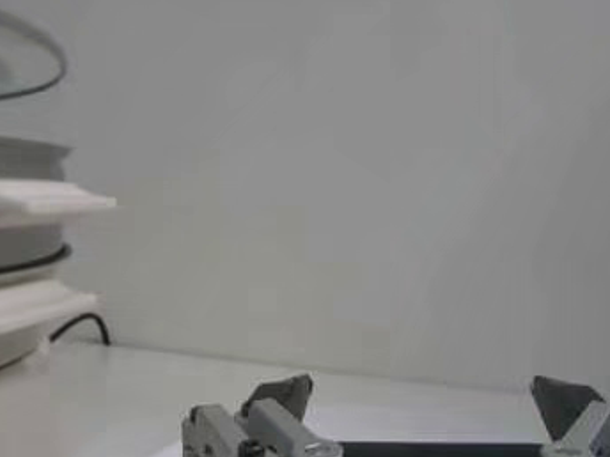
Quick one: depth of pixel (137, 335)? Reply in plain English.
The camera is 69.8 cm from pixel (137, 335).
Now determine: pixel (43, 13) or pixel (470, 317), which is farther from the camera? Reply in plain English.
The more distant is pixel (43, 13).
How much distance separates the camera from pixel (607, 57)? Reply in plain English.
That's 54.5 cm.
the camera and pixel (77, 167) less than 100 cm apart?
yes
